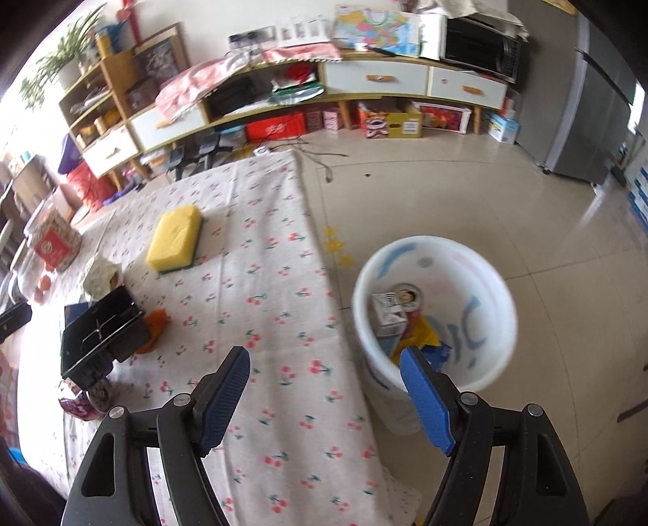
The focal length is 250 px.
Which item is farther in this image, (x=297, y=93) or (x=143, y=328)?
(x=297, y=93)

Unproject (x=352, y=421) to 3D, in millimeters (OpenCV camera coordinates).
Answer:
(21, 109, 177)

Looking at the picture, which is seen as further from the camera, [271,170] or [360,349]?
[271,170]

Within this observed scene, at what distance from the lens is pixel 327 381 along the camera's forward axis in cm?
19.7

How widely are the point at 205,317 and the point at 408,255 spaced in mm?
239

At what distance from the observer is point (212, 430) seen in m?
0.07

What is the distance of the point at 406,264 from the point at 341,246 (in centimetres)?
37.6

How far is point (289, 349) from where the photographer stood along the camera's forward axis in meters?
0.21

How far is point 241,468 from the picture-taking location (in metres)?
0.15

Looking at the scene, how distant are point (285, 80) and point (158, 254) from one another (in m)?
1.04

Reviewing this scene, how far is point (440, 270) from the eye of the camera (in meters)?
0.30

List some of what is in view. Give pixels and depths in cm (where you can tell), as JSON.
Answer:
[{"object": "white trash bin", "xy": [481, 283], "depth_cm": 26.7}, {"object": "black tray", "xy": [101, 328]}, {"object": "can", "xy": [409, 299], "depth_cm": 31.8}, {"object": "orange scrap", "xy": [156, 323], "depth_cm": 22.0}, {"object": "fridge", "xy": [599, 113]}, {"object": "small carton", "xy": [386, 311], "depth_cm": 28.0}]

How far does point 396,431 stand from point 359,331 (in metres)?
0.22

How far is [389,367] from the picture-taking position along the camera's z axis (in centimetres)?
20.2

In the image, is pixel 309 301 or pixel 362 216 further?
pixel 362 216

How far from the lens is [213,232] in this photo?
0.960ft

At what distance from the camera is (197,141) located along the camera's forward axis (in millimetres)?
941

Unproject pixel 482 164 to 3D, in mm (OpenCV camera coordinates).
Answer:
(710, -545, 867)
